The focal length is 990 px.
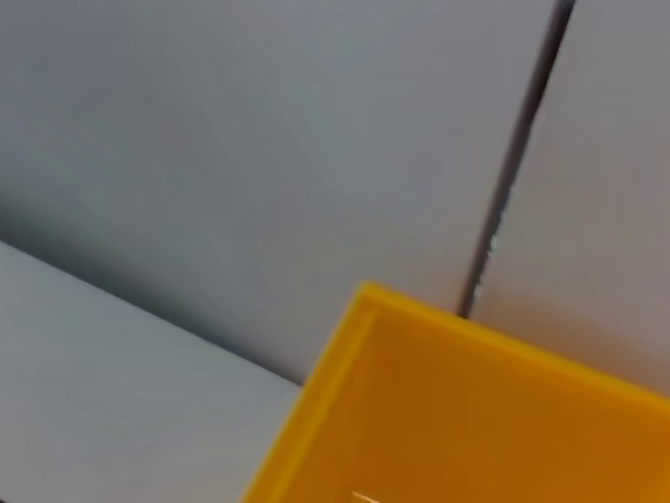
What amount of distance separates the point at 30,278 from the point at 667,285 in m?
0.322

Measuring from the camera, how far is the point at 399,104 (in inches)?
15.49

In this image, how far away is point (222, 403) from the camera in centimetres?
48.4

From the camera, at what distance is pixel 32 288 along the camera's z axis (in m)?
0.522

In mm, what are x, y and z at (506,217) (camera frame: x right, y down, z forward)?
(69, -14, 399)

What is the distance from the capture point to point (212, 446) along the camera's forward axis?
0.465 meters

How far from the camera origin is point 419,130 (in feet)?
1.297

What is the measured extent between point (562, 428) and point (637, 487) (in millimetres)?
37

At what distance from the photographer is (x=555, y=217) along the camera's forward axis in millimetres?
388

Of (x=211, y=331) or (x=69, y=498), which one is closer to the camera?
(x=69, y=498)

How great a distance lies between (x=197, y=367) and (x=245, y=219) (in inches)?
3.20

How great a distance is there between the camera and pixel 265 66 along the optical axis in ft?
1.370

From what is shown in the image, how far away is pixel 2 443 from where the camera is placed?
0.449m

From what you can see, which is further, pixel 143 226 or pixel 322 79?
pixel 143 226

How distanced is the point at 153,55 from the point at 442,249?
0.510 ft

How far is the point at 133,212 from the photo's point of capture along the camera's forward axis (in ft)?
1.686

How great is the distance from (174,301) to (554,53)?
0.854ft

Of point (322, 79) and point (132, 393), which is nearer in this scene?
point (322, 79)

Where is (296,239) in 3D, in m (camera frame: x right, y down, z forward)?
(-0.018, -0.006, 0.464)

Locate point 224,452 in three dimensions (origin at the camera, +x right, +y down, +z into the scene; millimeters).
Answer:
(-52, 94, 462)

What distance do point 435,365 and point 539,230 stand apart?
0.068m
